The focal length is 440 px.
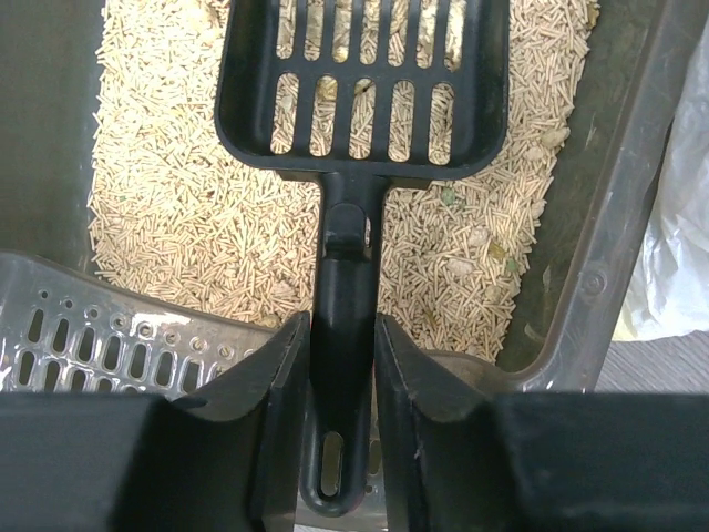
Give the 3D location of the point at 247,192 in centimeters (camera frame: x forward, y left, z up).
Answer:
(20.6, 4.8, 3.7)

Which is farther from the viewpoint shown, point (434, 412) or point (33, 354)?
point (33, 354)

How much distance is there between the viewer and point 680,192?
0.128 m

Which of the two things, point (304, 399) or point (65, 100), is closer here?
point (304, 399)

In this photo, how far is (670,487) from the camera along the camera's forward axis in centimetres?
3.0

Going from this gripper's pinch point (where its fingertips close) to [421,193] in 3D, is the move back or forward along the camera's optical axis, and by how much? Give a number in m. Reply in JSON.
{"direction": "forward", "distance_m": 0.052}

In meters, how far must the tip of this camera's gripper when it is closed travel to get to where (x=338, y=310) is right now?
0.012

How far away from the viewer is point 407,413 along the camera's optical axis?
6.8 centimetres

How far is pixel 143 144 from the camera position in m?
0.211

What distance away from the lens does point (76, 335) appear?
0.156 meters

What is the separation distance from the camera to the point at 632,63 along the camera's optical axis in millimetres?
158

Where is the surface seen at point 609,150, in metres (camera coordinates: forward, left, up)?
(0.128, -0.077, 0.036)

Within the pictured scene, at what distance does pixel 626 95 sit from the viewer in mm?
125

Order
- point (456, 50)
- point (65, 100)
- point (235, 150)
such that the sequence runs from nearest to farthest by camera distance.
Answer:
point (235, 150), point (456, 50), point (65, 100)

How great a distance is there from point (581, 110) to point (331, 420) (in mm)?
165

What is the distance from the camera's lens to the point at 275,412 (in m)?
0.074

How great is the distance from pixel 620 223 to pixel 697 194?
21mm

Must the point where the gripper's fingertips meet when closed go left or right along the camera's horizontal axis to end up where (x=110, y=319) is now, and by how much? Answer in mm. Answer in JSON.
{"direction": "left", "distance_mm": 84}

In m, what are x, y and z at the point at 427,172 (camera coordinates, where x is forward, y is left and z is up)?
(0.146, -0.026, 0.033)

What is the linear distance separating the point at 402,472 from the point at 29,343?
0.491 feet

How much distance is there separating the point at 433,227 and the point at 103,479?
0.598ft

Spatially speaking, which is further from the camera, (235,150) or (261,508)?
(235,150)

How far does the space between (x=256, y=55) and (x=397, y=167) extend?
73 mm

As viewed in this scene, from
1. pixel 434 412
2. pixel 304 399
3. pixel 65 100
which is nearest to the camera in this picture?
pixel 434 412

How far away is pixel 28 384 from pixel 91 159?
116 millimetres

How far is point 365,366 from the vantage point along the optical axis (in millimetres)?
138

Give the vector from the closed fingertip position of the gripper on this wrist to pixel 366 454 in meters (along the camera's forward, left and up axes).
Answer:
(-0.013, -0.008, -0.040)
